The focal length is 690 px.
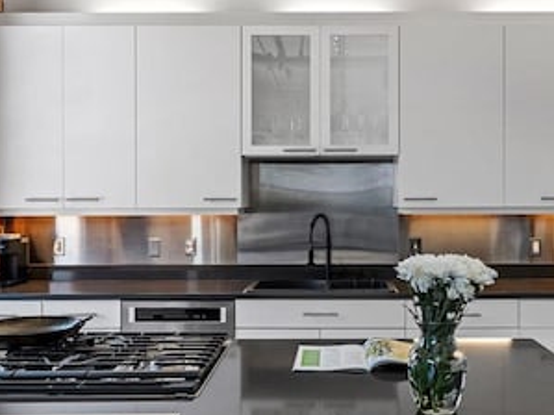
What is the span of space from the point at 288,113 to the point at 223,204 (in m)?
0.59

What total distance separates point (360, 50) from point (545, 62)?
38.3 inches

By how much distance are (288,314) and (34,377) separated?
76.0 inches

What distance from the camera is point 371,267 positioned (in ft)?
13.0

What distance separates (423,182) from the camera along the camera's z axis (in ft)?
11.9

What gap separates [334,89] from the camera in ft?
12.0

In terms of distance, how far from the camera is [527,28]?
360cm

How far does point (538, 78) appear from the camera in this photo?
11.8 ft

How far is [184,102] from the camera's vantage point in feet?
11.9

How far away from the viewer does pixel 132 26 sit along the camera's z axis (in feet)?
12.0

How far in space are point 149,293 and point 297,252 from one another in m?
0.95

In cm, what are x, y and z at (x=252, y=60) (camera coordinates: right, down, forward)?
(-13, -78, 365)

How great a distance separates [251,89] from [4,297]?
63.3 inches

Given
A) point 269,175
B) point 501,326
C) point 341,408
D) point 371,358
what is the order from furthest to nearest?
point 269,175 → point 501,326 → point 371,358 → point 341,408

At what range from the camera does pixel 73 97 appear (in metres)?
3.65

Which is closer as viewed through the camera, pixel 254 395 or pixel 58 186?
pixel 254 395

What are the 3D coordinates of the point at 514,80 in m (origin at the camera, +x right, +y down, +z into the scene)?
(1.25, -0.67, 3.60)

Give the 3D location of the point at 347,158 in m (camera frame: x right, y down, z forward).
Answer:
(0.39, -0.27, 3.77)

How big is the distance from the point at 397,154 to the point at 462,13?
35.4 inches

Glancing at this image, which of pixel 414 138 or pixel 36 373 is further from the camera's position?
pixel 414 138

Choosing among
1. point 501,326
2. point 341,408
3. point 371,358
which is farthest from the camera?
point 501,326

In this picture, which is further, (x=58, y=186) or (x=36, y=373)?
(x=58, y=186)

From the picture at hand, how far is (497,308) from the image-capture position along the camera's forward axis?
3.37 metres
